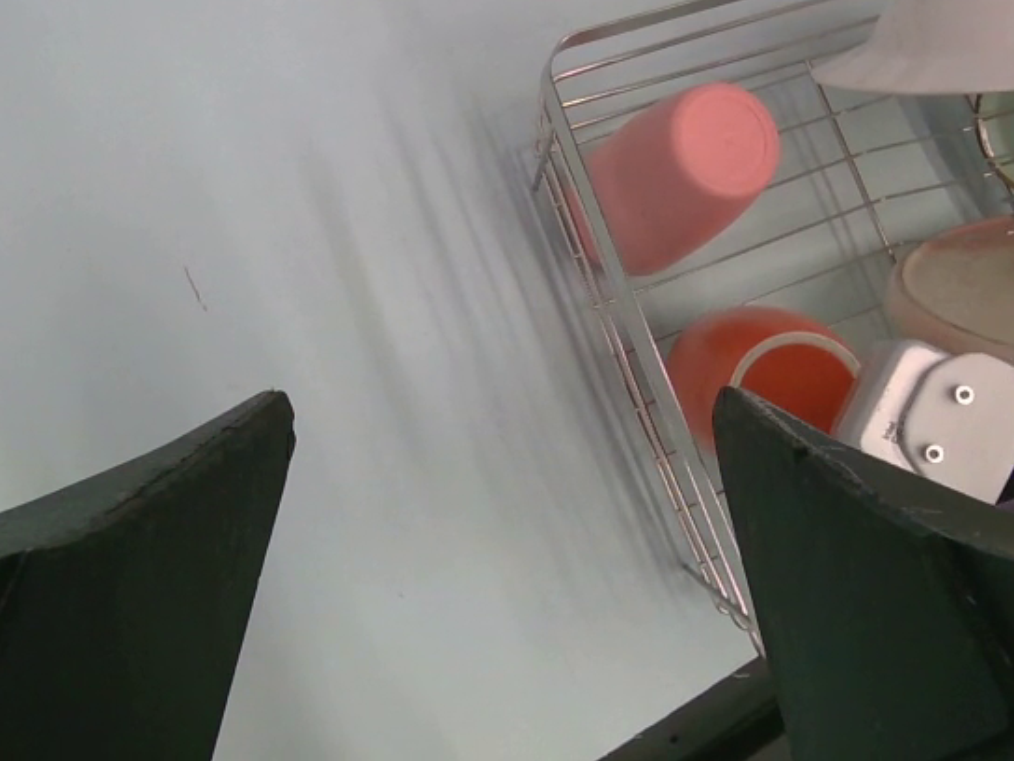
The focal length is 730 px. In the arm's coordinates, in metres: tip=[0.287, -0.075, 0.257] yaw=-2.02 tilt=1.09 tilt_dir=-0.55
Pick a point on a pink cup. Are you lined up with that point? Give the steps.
Pink cup: pixel (686, 165)
Going straight down, the gripper lands at: (414, 447)
Error right in the image ≈ 0.101 m
Error up in the image ≈ 0.112 m
Image right, in the arm's axes = (cos(yaw), sin(yaw)) = (cos(-2.02), sin(-2.02)) = (-0.434, -0.901)
Image up, in the arm's axes = (-sin(yaw), cos(yaw)) = (0.901, -0.434)
Move = error right × image right + error up × image up = 0.101 × (-0.434, -0.901) + 0.112 × (0.901, -0.434) = (0.057, -0.140) m
Goal = tip + move = (0.287, -0.075) + (0.057, -0.140) = (0.344, -0.215) m
Distance to move = √(0.057² + (-0.140)²) = 0.151 m
Lined up (within 0.02 m)? 0.151 ≥ 0.02, so no
